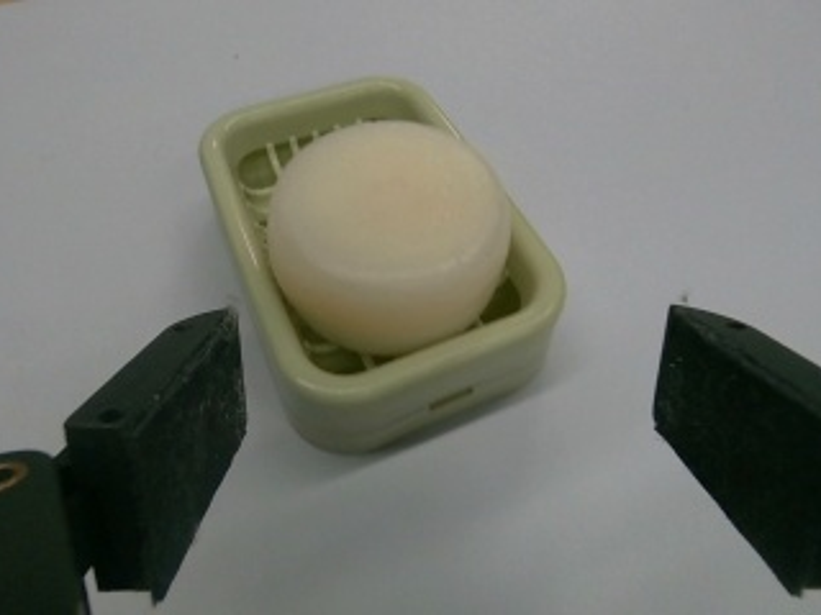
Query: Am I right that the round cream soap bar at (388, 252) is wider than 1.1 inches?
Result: yes
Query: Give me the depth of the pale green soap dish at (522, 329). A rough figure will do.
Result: 6 inches
